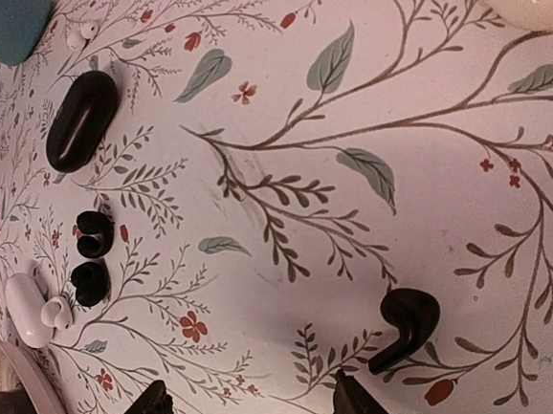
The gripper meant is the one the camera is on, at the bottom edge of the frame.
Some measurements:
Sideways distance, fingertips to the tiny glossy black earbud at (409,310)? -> The TCP must translate sideways to align with the tiny glossy black earbud at (409,310), by 4.5cm right.
